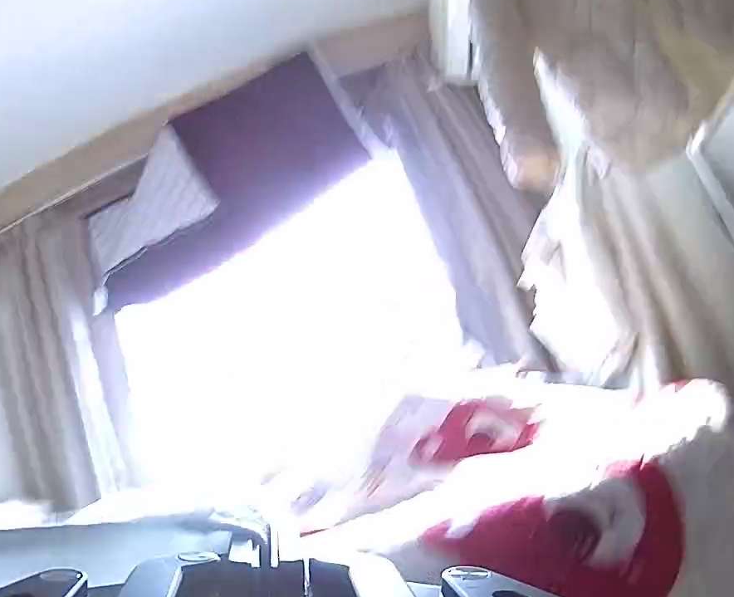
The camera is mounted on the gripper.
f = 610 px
I'd like the distance from the camera to the surface at <131, 464>. In meters, please. Digits only.
Answer:
2.23
Using depth, how far is the surface at <131, 464> from the surface at <573, 502>? In meters, please. Digits only.
Answer:
2.11
Identify whichever of the surface at <458, 526> and the surface at <227, 224> lies farther from the camera.
Answer:
surface at <227, 224>
Determine the distance from the surface at <603, 330> to the surface at <288, 152>. In meters, please. Digits only.
Answer:
1.59
Which has more distance from the camera: the surface at <288, 152> or the surface at <603, 330>?
Answer:
surface at <288, 152>
Distance of the surface at <133, 296> from the lens? In meters, please. Digits only.
Answer:
2.22
